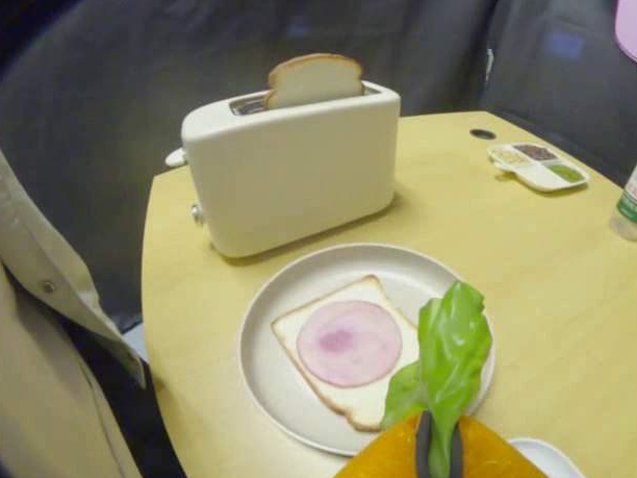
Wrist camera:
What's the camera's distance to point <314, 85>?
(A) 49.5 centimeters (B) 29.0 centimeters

(B)

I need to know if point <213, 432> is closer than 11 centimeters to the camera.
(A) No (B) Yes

(A)

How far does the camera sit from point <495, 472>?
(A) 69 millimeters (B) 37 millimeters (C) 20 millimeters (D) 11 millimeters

(A)

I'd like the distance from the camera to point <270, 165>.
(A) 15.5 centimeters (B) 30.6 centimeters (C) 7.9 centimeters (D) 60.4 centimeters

(B)

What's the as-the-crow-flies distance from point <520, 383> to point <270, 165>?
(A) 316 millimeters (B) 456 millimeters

(A)

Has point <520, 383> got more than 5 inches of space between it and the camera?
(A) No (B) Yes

(B)

